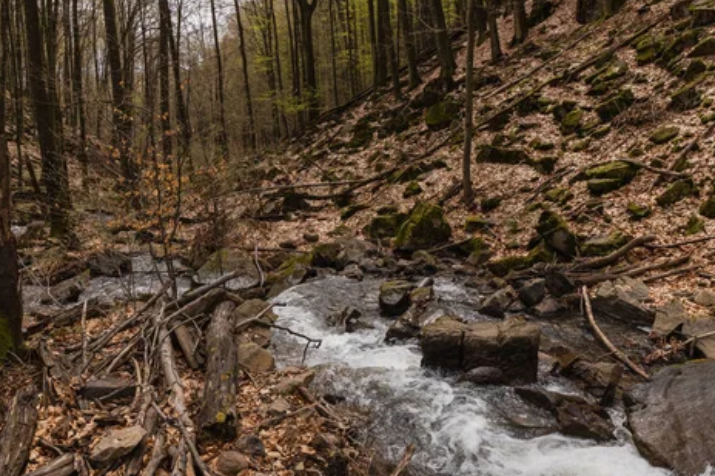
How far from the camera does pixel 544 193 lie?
38.9ft

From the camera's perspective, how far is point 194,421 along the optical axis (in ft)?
16.1

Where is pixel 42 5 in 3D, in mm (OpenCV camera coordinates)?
(-9842, -7292, 16685)

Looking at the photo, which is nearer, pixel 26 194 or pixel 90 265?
pixel 90 265

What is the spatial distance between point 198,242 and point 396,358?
7526 millimetres

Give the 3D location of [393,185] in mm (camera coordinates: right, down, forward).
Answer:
(1139, -1624, 15918)

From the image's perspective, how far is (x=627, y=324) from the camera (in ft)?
24.6

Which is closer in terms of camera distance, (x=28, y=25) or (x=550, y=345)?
(x=550, y=345)

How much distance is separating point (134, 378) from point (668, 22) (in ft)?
52.3

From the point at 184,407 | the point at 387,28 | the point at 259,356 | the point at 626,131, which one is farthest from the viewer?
the point at 387,28

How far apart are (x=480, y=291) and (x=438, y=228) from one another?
9.53 ft

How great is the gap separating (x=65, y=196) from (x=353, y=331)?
9.00 m

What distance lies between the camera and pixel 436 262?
11368 millimetres

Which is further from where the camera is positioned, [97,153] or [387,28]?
[387,28]

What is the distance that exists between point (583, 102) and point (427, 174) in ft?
15.6

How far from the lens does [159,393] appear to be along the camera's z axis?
5.38 metres

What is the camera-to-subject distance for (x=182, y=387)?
538cm

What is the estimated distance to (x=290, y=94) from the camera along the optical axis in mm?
27181

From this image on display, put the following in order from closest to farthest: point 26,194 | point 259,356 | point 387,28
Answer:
point 259,356 < point 26,194 < point 387,28

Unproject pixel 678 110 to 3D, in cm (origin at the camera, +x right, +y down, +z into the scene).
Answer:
(738, -294, 1146)

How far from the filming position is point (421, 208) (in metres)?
12.6

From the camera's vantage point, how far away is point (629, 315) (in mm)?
7523

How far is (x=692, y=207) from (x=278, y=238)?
9.92 m
